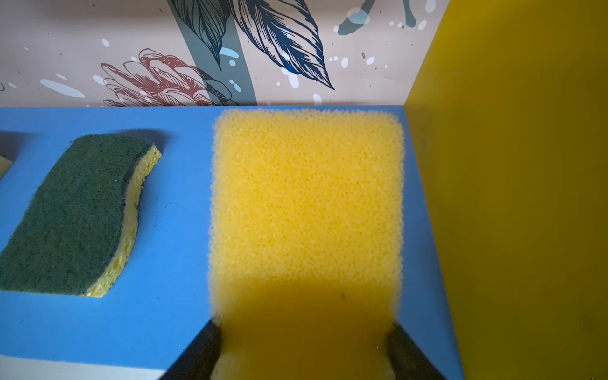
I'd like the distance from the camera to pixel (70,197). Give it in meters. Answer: 0.149 m
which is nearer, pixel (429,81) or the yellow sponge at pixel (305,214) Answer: The yellow sponge at pixel (305,214)
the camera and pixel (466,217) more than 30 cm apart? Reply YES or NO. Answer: NO
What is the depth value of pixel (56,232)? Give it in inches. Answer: 5.5 in
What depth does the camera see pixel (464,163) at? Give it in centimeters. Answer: 12.0 cm
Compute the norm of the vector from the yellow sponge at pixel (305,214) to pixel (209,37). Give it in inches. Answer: 13.9 in
